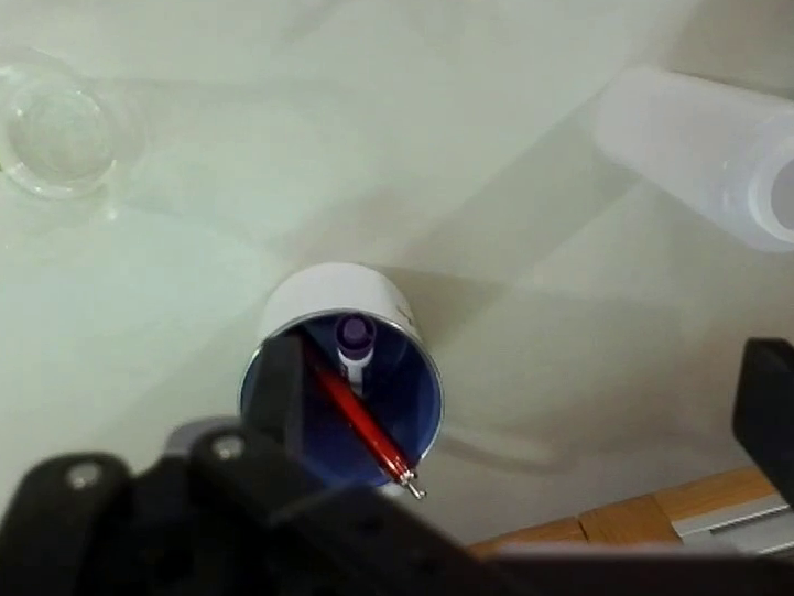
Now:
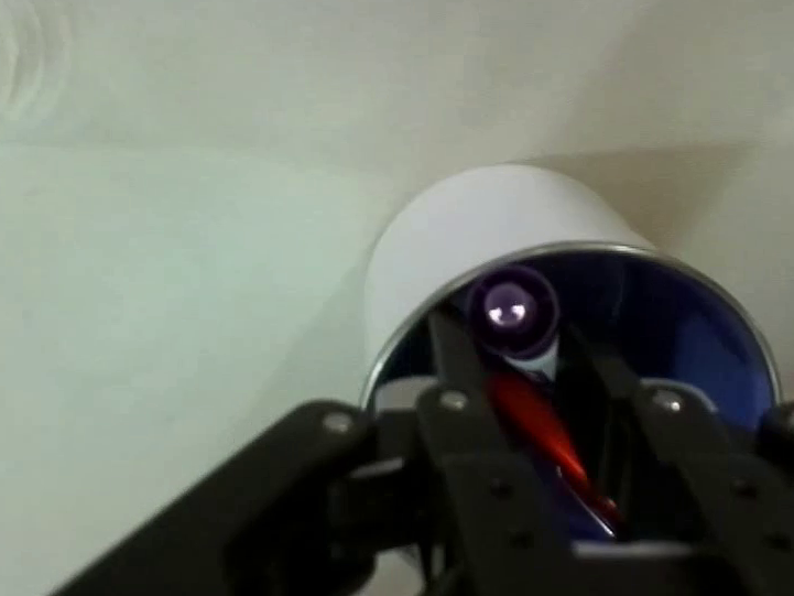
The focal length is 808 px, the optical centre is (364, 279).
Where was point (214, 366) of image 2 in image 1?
[178, 345]
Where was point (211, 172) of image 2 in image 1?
[206, 237]
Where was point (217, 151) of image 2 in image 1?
[213, 227]
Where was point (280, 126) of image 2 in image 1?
[250, 221]
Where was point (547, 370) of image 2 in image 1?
[356, 376]
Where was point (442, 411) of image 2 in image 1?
on the gripper
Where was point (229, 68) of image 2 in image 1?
[231, 186]
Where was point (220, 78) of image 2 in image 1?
[224, 190]
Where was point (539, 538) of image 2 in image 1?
on the gripper
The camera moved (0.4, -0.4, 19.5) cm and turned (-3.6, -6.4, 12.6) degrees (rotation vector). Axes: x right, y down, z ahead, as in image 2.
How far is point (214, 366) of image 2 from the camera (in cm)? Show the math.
In image 1: (178, 345)
Lens distortion: small
Corrected for the turn = (178, 345) rotated by (3.6, 6.4, -12.6) degrees = (284, 322)
Disparity in x = 284 - 214 = 70 px
Pixels from centre = 284 - 364 = -80 px
Depth = (focal length × move right - pixels from centre × move ahead) / disparity = (808 × 0.4 - (-80) × 19.5) / 70 = (323.2 - (-1560)) / 70 = 1883.2 / 70 = 26.9 cm
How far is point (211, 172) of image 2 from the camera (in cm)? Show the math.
In image 1: (206, 237)
Lens distortion: small
Corrected for the turn = (206, 237) rotated by (3.6, 6.4, -12.6) degrees = (286, 213)
Disparity in x = 286 - 211 = 75 px
Pixels from centre = 286 - 364 = -78 px
Depth = (focal length × move right - pixels from centre × move ahead) / disparity = (808 × 0.4 - (-78) × 19.5) / 75 = (323.2 - (-1521)) / 75 = 1844.2 / 75 = 24.6 cm
